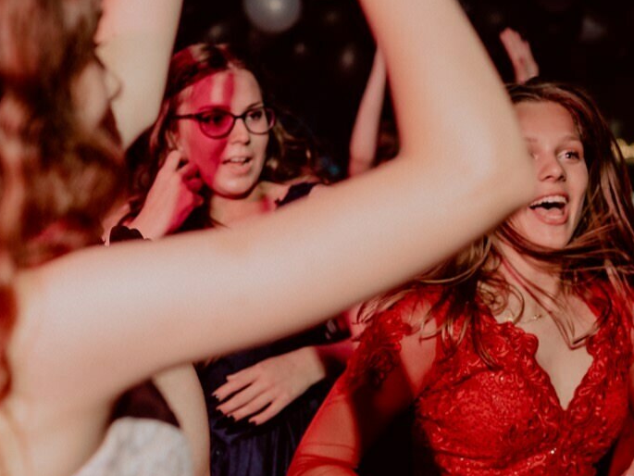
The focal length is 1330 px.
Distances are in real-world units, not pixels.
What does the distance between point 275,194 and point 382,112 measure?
2795 mm

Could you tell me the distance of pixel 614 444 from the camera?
267 centimetres

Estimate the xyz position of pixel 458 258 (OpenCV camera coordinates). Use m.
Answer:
(0.26, 0.04, 2.39)

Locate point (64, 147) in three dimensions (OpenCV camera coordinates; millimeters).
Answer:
(-209, -75, 1133)

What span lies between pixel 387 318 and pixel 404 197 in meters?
1.42

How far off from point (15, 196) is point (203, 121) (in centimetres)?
199

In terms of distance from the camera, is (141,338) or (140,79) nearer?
(141,338)

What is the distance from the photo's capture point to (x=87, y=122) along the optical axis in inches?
45.6

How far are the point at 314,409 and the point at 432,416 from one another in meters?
0.81

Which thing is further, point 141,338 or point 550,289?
point 550,289

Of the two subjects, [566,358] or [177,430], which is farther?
[566,358]

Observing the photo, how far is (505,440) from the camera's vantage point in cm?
227

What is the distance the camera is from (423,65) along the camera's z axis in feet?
3.20

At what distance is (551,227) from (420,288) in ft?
0.97

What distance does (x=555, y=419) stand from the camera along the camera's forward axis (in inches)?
90.2

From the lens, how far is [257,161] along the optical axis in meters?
3.14

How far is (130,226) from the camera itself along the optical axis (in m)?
2.93

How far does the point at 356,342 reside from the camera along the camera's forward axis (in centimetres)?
249

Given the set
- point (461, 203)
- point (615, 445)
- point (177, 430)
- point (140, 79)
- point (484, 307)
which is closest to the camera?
point (461, 203)

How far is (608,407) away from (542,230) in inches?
14.1

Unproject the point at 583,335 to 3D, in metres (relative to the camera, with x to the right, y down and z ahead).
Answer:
(0.49, 0.18, 2.42)

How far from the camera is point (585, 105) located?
257 centimetres

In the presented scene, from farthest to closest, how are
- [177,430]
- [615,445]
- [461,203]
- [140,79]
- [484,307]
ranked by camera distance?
[615,445], [484,307], [140,79], [177,430], [461,203]
